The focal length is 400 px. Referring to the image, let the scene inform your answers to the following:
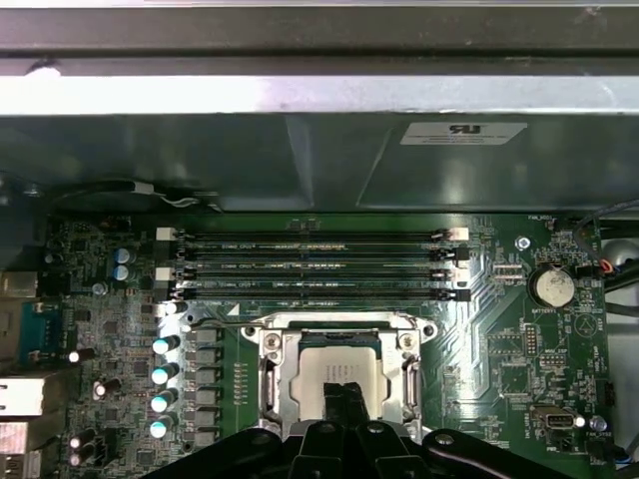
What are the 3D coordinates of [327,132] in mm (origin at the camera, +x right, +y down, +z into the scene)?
(2, -30, 105)

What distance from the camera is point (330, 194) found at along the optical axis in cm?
17.5

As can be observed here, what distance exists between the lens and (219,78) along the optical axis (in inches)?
2.62

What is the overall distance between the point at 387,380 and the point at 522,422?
0.076 metres

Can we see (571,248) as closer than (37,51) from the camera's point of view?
No

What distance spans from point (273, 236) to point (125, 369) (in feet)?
0.346

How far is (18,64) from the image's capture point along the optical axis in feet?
0.219

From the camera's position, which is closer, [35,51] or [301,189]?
[35,51]

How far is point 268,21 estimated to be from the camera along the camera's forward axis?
6.6 cm

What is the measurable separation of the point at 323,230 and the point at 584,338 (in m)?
0.151

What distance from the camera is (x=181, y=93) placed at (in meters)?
0.067

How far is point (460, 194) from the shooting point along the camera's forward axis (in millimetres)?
177

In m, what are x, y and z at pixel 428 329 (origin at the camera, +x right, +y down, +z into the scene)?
(0.058, 0.045, 0.209)

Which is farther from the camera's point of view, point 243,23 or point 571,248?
point 571,248

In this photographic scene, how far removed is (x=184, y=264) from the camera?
20.5cm

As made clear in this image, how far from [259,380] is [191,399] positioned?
38 mm

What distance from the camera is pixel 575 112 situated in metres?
0.066

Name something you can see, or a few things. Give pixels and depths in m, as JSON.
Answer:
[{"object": "cpu cover", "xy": [272, 383], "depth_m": 0.200}]
